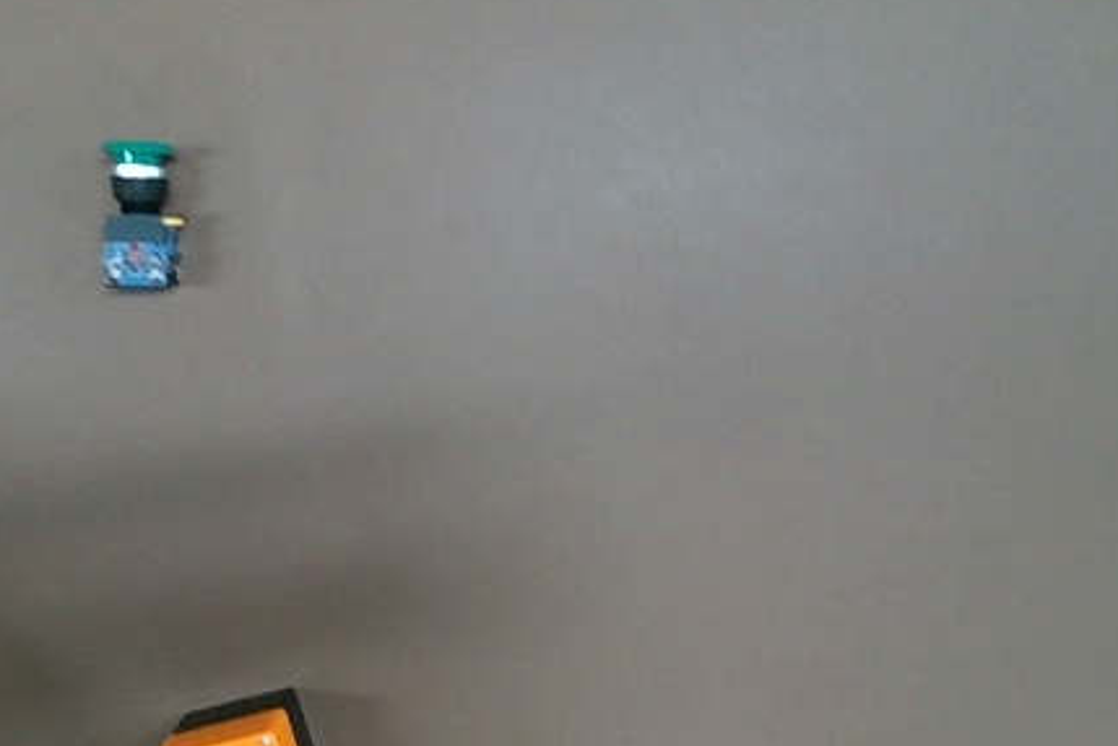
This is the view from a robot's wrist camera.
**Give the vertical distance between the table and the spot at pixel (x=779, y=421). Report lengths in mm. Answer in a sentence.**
Its height is 0 mm.

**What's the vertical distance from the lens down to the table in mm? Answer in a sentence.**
It's 572 mm up.

